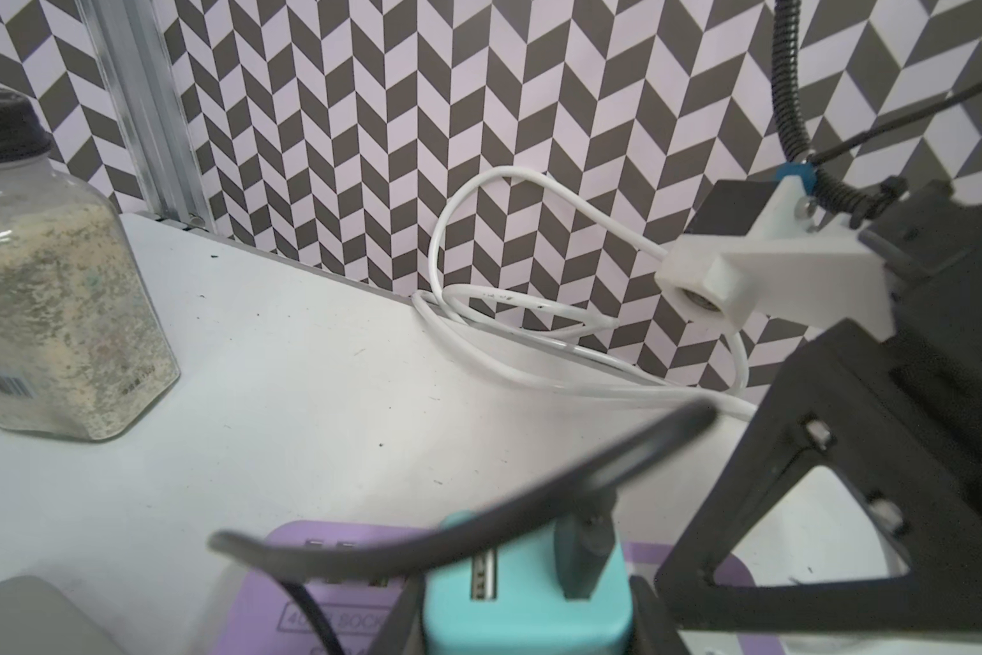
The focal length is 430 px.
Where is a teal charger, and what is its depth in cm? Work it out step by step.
Location: (531, 647)
Edges: (423, 613), (632, 613)
Apparent size = 632 - 423 = 209 px
Actual size ~ 3.9 cm
Depth = focal length * actual size / apparent size = 430 * 3.9 / 209 = 8.0 cm
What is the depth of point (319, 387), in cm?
22.9
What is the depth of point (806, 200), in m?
0.142
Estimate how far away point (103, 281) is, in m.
0.168
